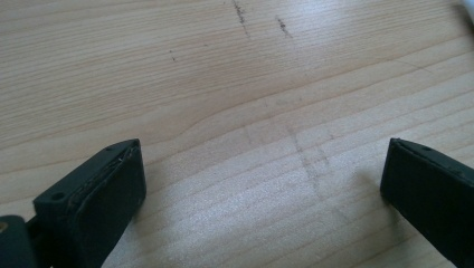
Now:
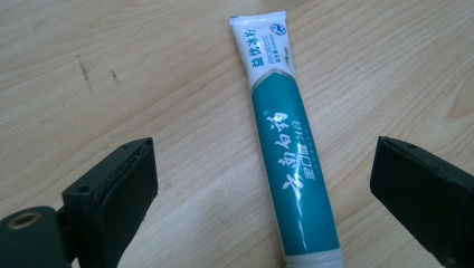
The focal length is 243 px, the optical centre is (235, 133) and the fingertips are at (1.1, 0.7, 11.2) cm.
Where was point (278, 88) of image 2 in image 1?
out of view
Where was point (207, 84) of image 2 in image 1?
[425, 66]
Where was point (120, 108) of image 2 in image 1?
[291, 68]
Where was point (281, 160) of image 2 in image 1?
out of view
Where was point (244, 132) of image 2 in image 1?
out of view
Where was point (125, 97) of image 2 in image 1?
[299, 55]
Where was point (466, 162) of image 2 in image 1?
out of view
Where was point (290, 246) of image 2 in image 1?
out of view
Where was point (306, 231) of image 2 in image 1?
out of view
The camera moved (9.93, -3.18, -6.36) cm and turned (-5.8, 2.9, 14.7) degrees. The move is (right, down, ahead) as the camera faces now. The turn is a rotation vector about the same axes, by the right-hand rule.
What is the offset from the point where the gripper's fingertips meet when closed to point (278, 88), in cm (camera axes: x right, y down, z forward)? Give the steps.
Match in image 1: out of view, so can't triangulate
Estimated depth ≈ 15.7 cm
Right of the camera = (x - centre x) * depth / focal length = (278 - 235) * 15.7 / 243 = 2.8 cm
Down from the camera = (y - centre y) * depth / focal length = (88 - 133) * 15.7 / 243 = -2.9 cm
From the fingertips = (right, down, depth) - fingertips = (2.8, -2.9, 15.7) - (1.1, 0.7, 11.2) = (1.7, -3.6, 4.5) cm
Between the fingers? no
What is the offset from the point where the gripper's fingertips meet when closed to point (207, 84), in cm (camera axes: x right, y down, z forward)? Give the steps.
Match in image 1: (425, 66)
Lens distortion: small
Without the rotation = (425, 66) rotated by (5.8, -2.9, -14.7) degrees = (388, -4)
Parallax in x = 388 - 207 = 181 px
Pixels from centre = 388 - 235 = 153 px
Depth = (focal length * move right - pixels from centre * move ahead) / parallax = (243 * 9.93 - 153 * (-6.36)) / 181 = (2412.99 - (-973.08)) / 181 = 3386.07 / 181 = 18.7 cm
Right of the camera = (x - centre x) * depth / focal length = (207 - 235) * 18.7 / 243 = -2.2 cm
Down from the camera = (y - centre y) * depth / focal length = (84 - 133) * 18.7 / 243 = -3.8 cm
From the fingertips = (right, down, depth) - fingertips = (-2.2, -3.8, 18.7) - (1.1, 0.7, 11.2) = (-3.3, -4.5, 7.5) cm
Between the fingers? no
